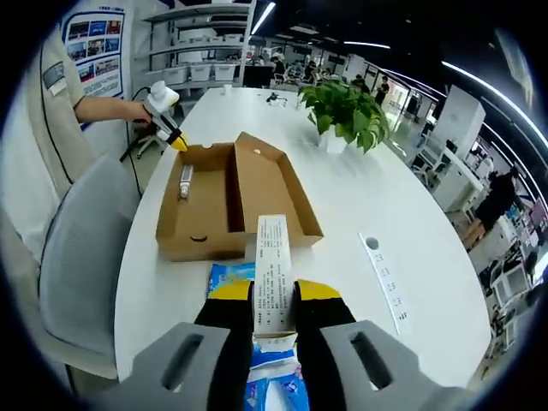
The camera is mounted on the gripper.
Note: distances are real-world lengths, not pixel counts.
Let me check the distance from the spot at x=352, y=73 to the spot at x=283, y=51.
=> Roughly 2.58 m.
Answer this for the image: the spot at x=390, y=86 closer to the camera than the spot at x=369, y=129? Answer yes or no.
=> No.
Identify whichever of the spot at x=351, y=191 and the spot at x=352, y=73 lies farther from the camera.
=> The spot at x=352, y=73.
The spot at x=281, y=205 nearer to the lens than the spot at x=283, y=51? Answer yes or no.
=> Yes.
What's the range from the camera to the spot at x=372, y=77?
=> Roughly 4.52 m.
